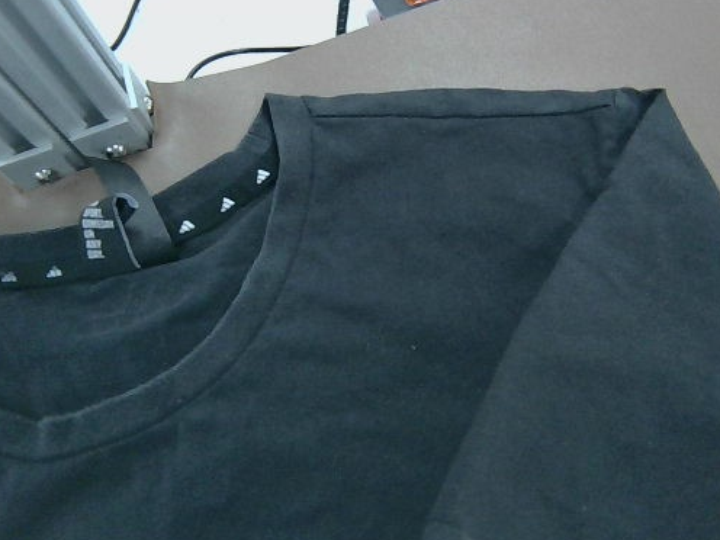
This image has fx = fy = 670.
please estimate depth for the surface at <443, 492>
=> about 0.230m
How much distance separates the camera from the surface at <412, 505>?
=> about 0.233m
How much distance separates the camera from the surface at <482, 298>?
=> about 0.257m
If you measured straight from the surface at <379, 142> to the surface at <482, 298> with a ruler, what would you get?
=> about 0.080m
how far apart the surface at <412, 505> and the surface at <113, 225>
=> about 0.154m
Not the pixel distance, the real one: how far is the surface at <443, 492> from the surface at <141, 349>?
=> about 0.126m
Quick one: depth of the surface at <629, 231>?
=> about 0.259m
